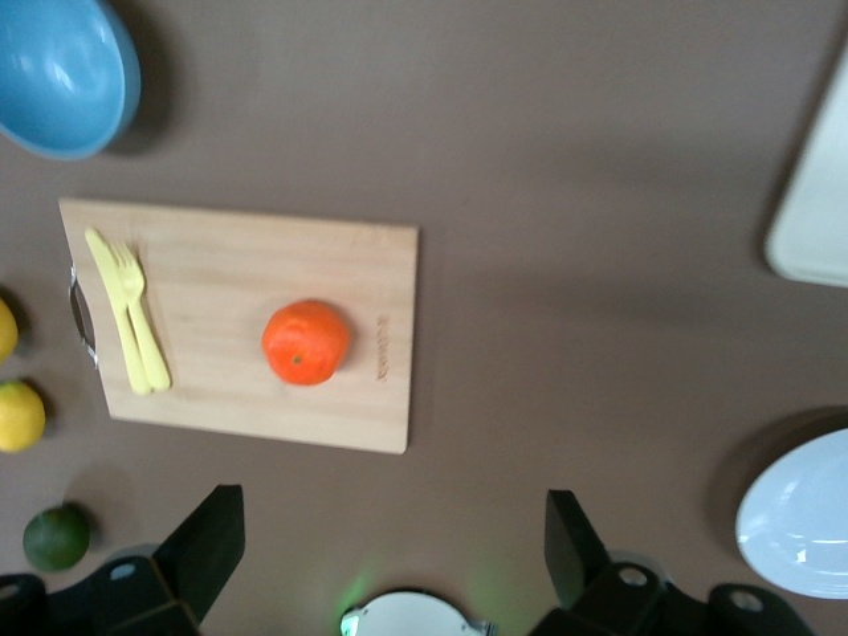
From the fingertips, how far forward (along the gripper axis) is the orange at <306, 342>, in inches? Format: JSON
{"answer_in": 10.8}

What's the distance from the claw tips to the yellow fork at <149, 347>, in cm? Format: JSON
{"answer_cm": 44.1}

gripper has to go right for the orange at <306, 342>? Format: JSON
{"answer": false}

